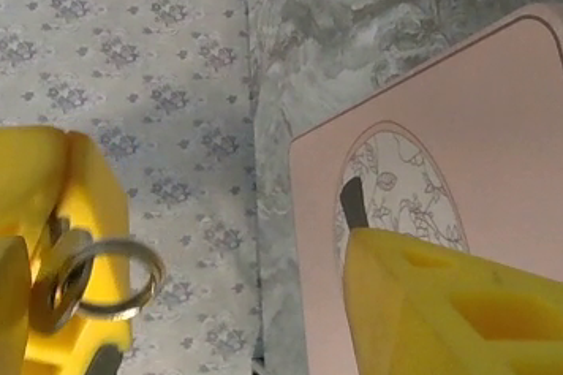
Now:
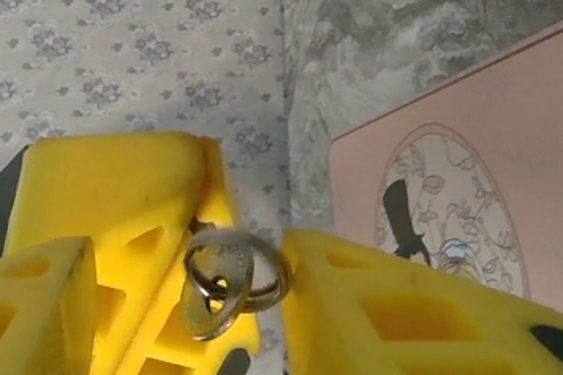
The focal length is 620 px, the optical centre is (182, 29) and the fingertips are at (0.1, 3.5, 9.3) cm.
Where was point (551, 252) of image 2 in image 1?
[493, 243]
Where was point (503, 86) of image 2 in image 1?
[449, 83]
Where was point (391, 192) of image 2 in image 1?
[347, 189]
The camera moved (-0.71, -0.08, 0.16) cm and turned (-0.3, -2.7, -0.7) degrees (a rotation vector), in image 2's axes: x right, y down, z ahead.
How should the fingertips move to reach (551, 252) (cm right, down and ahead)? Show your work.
In image 1: (493, 243)
Lens distortion: small
Corrected for the turn = (493, 243) rotated by (0.3, 2.7, 0.7) degrees = (527, 249)
Shift in x = 527 − 551 = -24 px
Pixels from centre = 527 − 182 = 345 px
Depth = (focal length × move right − pixels from centre × move ahead) ÷ shift = (620 × (-0.71) − 345 × 0.16) ÷ (-24) = (-440.2 − 55.2) ÷ (-24) = -495.4 ÷ (-24) = 20.6 cm
Right of the camera ≈ 12.4 cm
Down from the camera ≈ 7.5 cm
From the fingertips = (right, down, depth) − fingertips = (12.4, 7.5, 20.6) − (0.1, 3.5, 9.3) = (12.3, 4.0, 11.3) cm
Between the fingers? no
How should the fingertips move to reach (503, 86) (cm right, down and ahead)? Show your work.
In image 1: (449, 83)
Lens distortion: small, but there's too little parallax to triangulate reliably
Depth ≈ 23.3 cm
Right of the camera = (x − centre x) × depth ÷ focal length = (503 − 182) × 23.3 ÷ 620 = 12.1 cm
Down from the camera = (y − centre y) × depth ÷ focal length = (86 − 29) × 23.3 ÷ 620 = 2.1 cm
From the fingertips = (right, down, depth) − fingertips = (12.1, 2.1, 23.3) − (0.1, 3.5, 9.3) = (12.0, -1.4, 14.0) cm
Between the fingers? no
